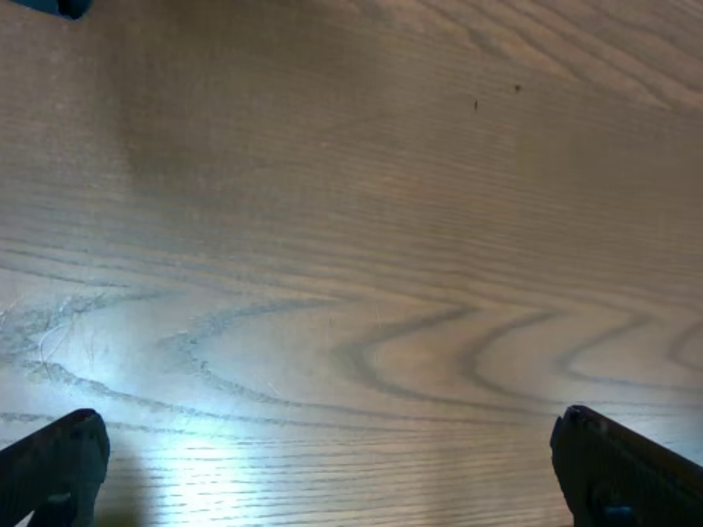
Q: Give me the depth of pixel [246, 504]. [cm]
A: Approximately 31.4 cm
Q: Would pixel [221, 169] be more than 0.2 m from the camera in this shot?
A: Yes
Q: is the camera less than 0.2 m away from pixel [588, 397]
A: No
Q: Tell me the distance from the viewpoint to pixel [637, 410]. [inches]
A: Approximately 17.9 in
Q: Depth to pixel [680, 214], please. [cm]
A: Approximately 43.6 cm
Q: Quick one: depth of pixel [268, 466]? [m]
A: Approximately 0.316 m
